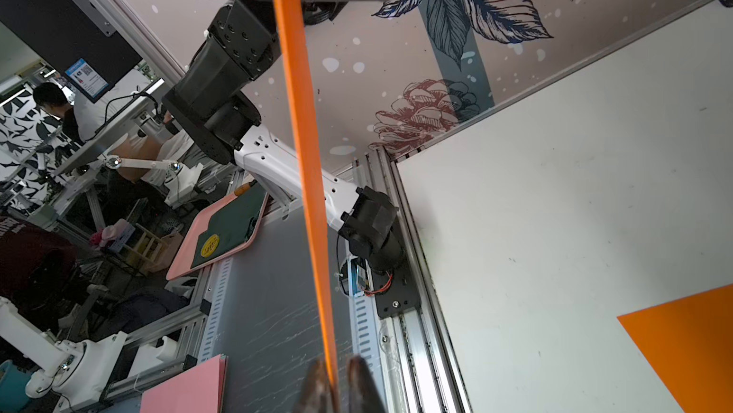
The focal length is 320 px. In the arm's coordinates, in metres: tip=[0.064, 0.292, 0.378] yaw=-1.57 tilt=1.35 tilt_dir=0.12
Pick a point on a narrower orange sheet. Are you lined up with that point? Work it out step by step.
Narrower orange sheet: pixel (711, 339)
Spot straight below the gripper: below the image
Error right in the image ≈ 0.229 m
Error up in the image ≈ 0.114 m
Image right, in the arm's axes = (cos(yaw), sin(yaw)) = (cos(-1.57), sin(-1.57)) = (0.001, -1.000)
Image up, in the arm's axes = (-sin(yaw), cos(yaw)) = (1.000, 0.001)
Move = error right · image right + error up · image up = 0.229 · (0.001, -1.000) + 0.114 · (1.000, 0.001) = (0.114, -0.229) m
New position = tip + move = (0.064, 0.292) + (0.114, -0.229) = (0.178, 0.063) m
Length of the move = √(0.114² + (-0.229)²) = 0.256 m
Lined up (within 0.02 m)? 0.256 ≥ 0.02, so no
